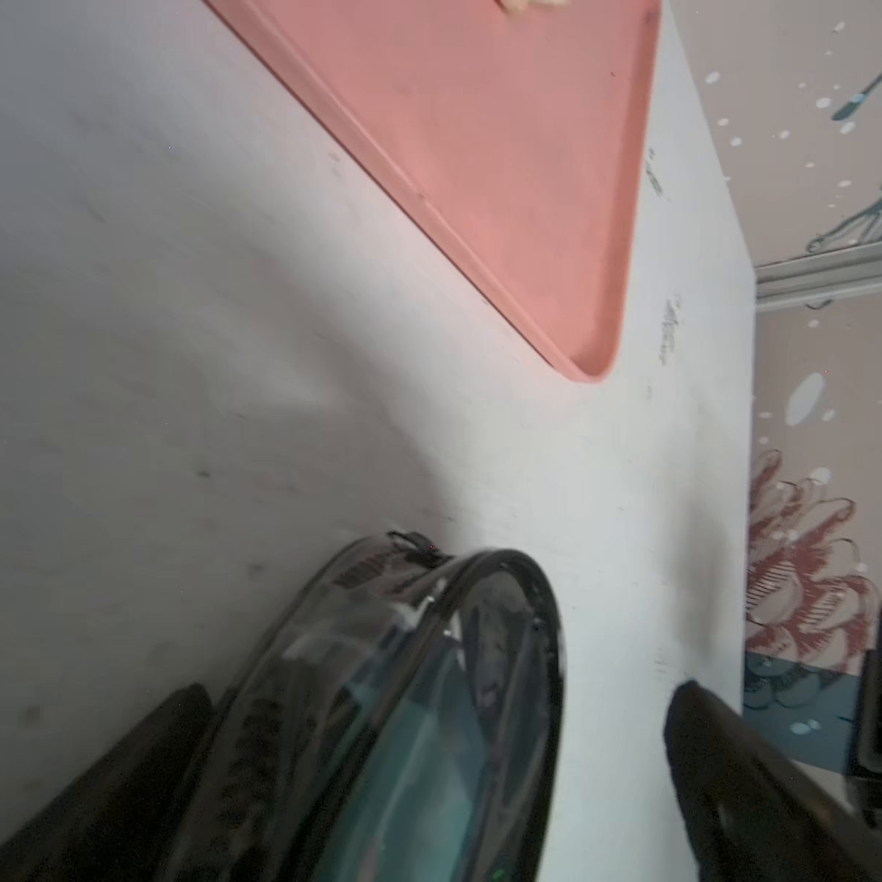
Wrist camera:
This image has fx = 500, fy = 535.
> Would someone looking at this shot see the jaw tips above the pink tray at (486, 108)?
no
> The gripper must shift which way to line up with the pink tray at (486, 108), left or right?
right
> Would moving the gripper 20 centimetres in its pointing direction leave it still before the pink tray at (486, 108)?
no
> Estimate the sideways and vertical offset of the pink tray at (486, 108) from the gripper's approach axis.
right by 1.7 centimetres, up by 10.4 centimetres
